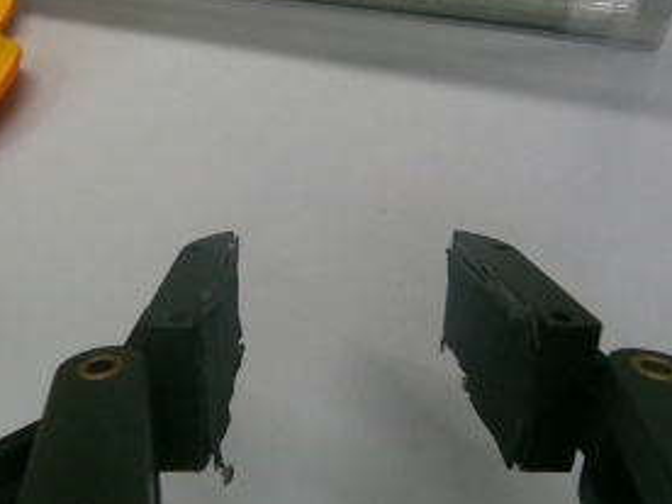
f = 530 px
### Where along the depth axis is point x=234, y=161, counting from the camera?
184 millimeters

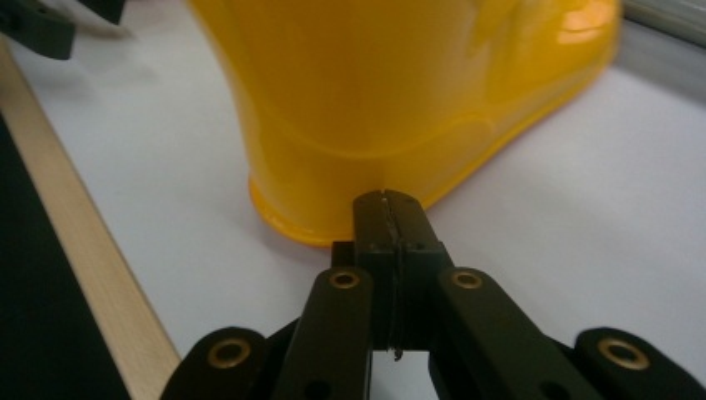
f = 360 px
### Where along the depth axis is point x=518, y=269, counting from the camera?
128 millimeters

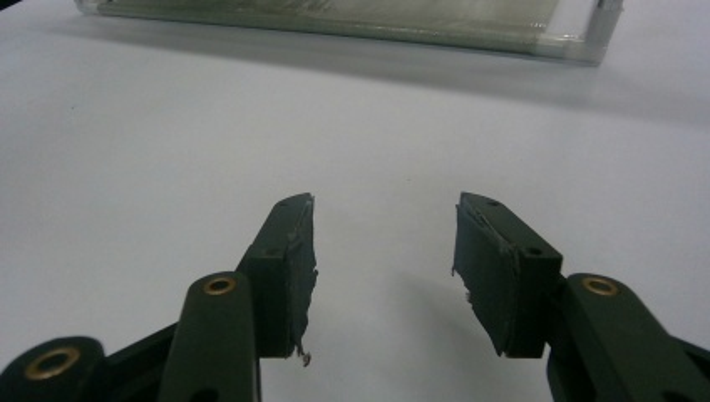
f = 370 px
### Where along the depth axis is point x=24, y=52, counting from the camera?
340 millimeters

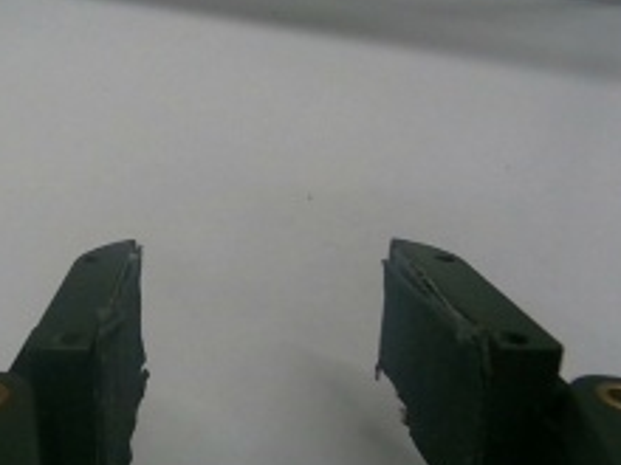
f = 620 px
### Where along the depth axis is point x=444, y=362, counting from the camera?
80 millimeters

